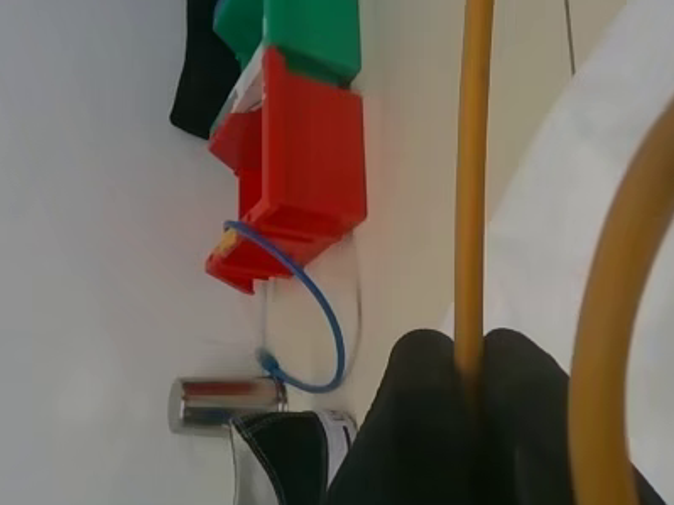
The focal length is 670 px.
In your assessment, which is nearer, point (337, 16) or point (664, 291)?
point (664, 291)

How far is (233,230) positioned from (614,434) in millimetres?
429

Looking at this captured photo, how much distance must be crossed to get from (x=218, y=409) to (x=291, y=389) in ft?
0.197

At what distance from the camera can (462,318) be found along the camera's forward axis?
8.3cm

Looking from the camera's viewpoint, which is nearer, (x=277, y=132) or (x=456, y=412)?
(x=456, y=412)

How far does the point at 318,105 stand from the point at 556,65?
0.211 m

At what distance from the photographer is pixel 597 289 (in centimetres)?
6.2

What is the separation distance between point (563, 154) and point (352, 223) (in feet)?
0.744

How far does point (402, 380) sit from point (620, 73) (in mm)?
213

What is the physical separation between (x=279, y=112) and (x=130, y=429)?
28.7 centimetres

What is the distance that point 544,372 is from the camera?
0.232ft

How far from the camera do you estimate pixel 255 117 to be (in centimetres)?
53.4

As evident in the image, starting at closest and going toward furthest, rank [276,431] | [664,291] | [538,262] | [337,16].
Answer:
[664,291]
[538,262]
[276,431]
[337,16]

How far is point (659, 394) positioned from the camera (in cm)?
20.5

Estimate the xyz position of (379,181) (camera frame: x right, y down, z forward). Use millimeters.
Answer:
(30, -49, 464)

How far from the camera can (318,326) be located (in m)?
0.519

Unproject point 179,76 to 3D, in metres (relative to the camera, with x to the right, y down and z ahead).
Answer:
(-0.147, -0.166, 0.662)

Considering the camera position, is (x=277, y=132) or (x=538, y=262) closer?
(x=538, y=262)

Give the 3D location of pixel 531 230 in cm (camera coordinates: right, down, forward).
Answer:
(8.2, -0.9, 27.5)

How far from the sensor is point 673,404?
0.655ft

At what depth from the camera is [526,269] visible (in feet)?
0.901

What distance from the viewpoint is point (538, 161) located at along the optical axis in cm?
27.8

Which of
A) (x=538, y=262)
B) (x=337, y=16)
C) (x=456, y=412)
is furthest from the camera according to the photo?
(x=337, y=16)
